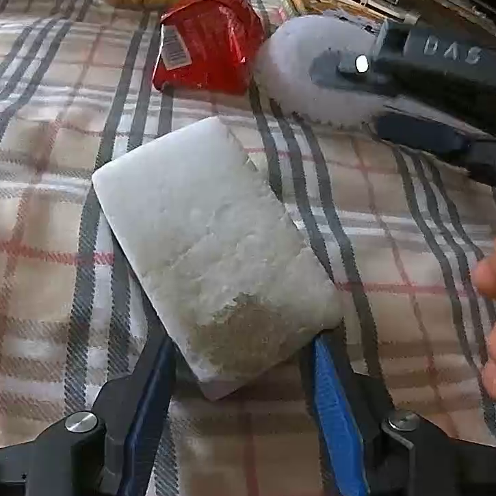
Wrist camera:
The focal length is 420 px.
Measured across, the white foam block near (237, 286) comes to 2.0 inches.
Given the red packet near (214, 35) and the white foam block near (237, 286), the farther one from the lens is the red packet.
